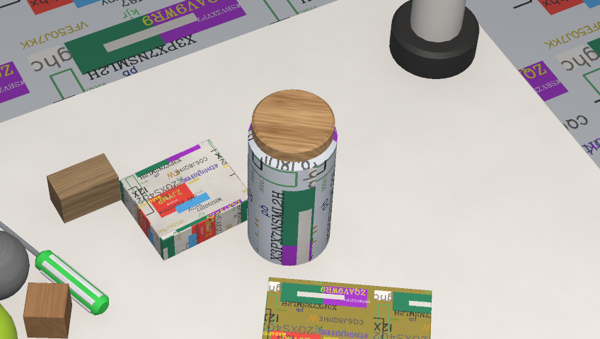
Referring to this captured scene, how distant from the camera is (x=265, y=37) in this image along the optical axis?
138.1 cm

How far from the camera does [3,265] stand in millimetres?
1151

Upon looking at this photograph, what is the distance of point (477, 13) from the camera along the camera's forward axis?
2504 mm

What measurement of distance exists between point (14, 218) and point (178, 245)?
5.68 inches

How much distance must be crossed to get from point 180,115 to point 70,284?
0.693 feet

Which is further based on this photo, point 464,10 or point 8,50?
point 8,50

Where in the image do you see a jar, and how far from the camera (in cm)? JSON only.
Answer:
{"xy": [291, 176], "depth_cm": 112.0}

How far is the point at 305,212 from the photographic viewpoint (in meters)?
1.159

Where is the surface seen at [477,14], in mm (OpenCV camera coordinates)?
(300, -263, 2502)

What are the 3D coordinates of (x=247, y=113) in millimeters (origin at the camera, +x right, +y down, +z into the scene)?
(-46, -50, 1322)

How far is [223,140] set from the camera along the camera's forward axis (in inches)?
51.21

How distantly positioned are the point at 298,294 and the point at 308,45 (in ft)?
1.094

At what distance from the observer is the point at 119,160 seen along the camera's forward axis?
1.283 metres

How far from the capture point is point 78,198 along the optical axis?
122.5 cm

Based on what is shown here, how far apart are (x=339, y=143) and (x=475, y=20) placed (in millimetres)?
178

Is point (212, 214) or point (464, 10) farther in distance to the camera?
point (464, 10)

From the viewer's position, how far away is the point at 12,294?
1.171m

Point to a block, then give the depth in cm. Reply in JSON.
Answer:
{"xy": [83, 188], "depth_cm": 122.3}

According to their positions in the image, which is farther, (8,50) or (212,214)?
(8,50)
